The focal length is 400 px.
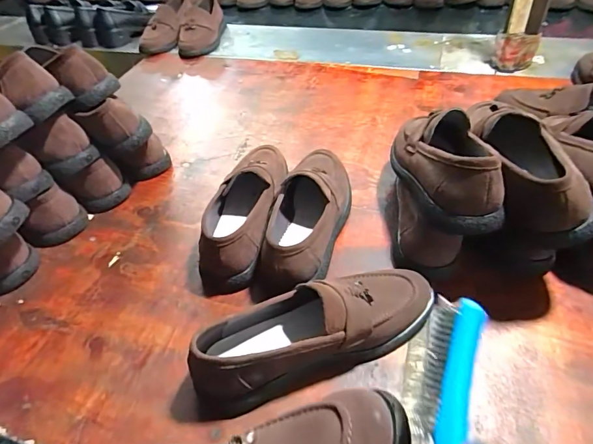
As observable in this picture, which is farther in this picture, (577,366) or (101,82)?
(101,82)

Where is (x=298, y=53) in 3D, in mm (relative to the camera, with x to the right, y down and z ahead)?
(6, -413, 975)

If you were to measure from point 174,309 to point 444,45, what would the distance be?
2.874 feet

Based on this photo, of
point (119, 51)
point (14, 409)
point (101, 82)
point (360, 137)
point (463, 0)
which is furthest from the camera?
point (463, 0)

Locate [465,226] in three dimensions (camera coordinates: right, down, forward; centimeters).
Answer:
(17.9, 0.4, 42.1)

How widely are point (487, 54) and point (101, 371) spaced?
971 millimetres

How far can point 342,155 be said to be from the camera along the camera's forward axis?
697mm

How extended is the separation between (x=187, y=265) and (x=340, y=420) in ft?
1.15

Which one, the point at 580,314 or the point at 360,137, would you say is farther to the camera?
the point at 360,137

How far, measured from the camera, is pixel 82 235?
59.5 centimetres

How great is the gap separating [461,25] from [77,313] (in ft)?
4.23

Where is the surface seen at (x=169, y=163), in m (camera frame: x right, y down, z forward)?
(-0.225, -0.103, 0.703)

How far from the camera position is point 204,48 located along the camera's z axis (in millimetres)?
1013

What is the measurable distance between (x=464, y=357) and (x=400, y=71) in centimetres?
79.0

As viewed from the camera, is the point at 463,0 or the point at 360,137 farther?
the point at 463,0

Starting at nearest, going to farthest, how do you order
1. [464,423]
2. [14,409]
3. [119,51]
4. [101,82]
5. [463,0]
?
[464,423] < [14,409] < [101,82] < [119,51] < [463,0]

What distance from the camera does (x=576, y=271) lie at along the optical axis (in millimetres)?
479

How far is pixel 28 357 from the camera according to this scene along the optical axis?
0.46 m

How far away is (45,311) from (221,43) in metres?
0.83

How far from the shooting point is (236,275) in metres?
0.50

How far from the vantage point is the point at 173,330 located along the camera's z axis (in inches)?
18.75

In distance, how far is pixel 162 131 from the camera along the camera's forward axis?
78.6cm

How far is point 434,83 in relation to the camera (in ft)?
2.77
